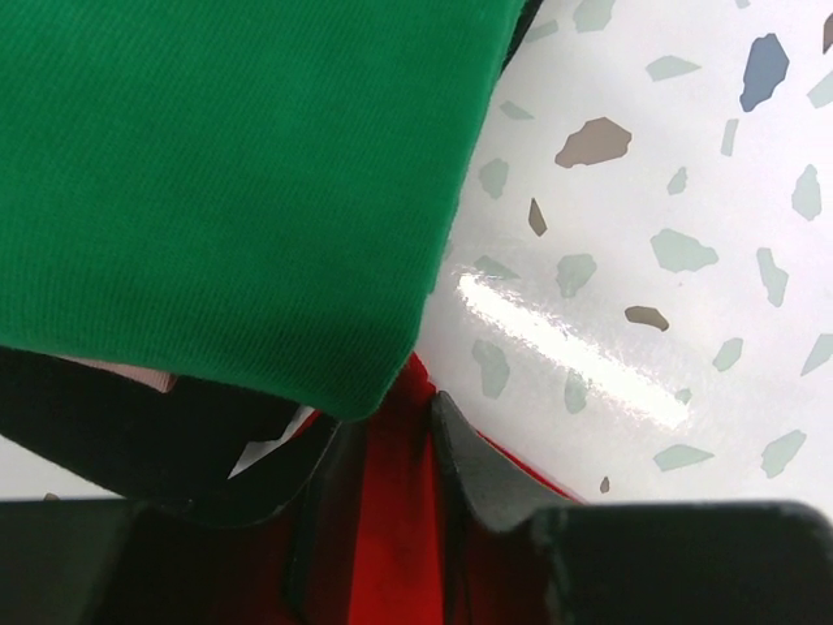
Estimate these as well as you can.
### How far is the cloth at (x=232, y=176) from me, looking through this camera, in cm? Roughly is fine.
6

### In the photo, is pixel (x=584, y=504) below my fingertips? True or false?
true

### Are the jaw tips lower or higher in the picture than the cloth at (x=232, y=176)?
lower

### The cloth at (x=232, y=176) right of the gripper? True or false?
false

